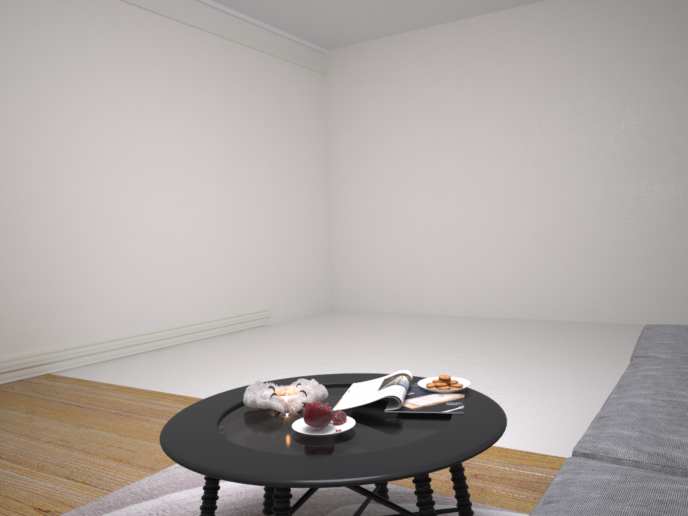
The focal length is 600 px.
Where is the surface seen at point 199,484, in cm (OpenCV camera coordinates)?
(-64, 86, 227)

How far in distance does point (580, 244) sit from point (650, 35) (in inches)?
79.4

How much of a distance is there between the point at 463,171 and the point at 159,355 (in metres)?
3.63

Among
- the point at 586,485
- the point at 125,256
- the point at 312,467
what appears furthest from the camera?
the point at 125,256

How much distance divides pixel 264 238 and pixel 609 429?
521 cm

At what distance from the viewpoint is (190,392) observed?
370cm

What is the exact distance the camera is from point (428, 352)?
4.68 m

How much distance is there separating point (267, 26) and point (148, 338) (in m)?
3.51

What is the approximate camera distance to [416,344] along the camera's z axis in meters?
5.03

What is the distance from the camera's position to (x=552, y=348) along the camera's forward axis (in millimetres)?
4678

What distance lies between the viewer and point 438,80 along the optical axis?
259 inches

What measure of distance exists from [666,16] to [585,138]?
4.11ft

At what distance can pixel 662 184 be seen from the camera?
5.50 metres

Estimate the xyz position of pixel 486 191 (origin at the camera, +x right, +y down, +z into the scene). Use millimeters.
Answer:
(1273, -722, 6369)

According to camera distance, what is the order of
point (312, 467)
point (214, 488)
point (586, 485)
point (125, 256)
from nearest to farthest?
point (586, 485) < point (312, 467) < point (214, 488) < point (125, 256)

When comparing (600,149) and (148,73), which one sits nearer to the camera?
(148,73)

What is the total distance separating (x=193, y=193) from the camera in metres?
5.52

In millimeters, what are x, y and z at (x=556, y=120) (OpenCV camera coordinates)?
(1889, -1381, 5955)

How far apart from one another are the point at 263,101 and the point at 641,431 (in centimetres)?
563

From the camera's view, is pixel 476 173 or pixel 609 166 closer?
pixel 609 166

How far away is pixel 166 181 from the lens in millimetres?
5252

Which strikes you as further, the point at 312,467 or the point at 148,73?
the point at 148,73

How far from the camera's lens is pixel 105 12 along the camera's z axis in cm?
475
